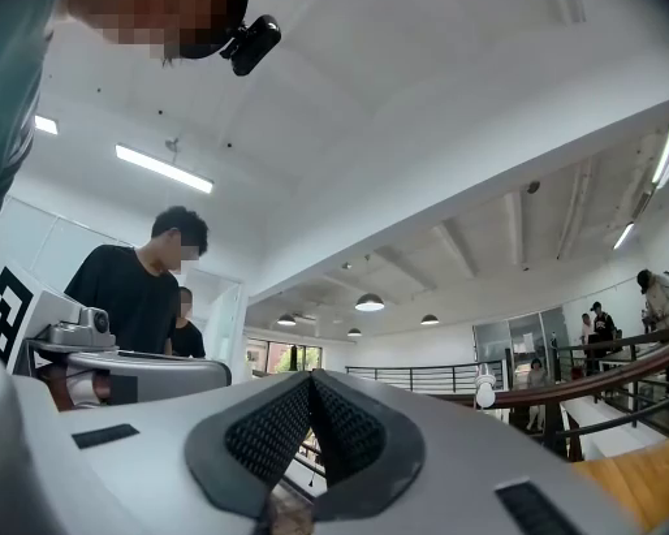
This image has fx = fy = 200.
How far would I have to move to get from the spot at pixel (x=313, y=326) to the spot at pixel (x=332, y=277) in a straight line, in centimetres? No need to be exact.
226 cm.

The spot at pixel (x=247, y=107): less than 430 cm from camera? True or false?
True.

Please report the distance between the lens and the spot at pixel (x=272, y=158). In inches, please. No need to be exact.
101 in.

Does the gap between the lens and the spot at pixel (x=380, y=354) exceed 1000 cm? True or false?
False.

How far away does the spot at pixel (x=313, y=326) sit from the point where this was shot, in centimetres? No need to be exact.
641 cm.

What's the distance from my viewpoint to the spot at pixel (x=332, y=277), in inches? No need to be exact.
200 in.

